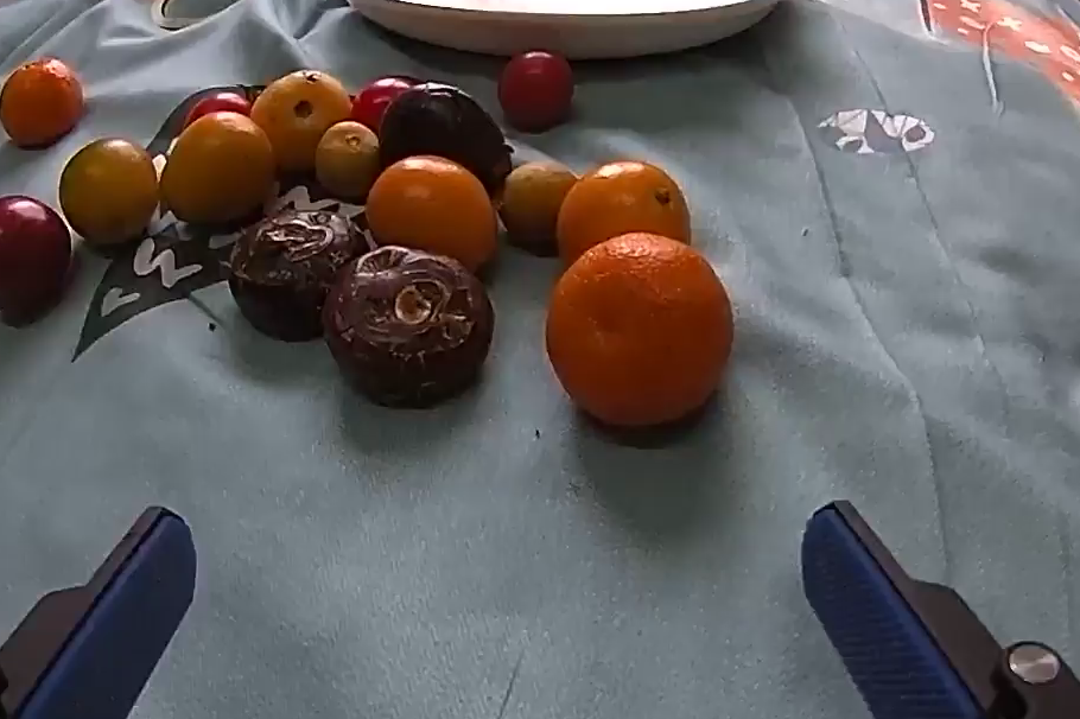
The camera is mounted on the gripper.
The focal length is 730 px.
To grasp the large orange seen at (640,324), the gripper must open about 4.3 centimeters.
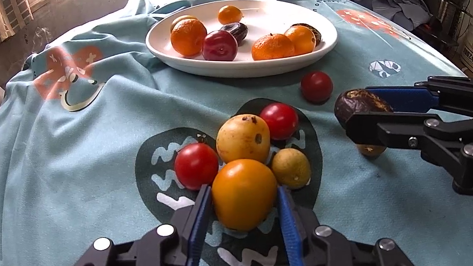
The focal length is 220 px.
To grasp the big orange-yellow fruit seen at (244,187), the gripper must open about 3.6 centimeters.
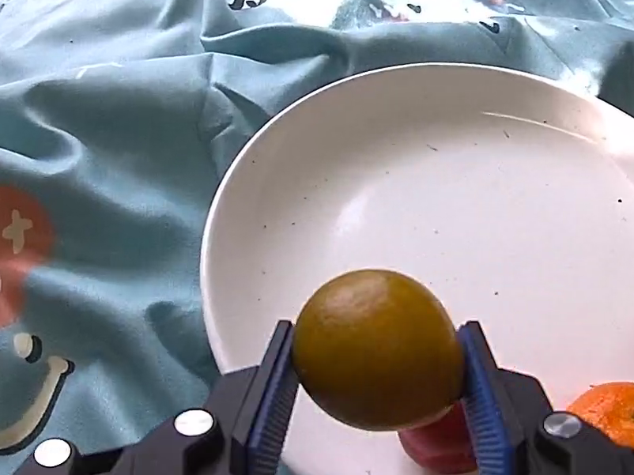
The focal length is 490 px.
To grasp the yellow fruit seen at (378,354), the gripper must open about 3.8 centimeters.
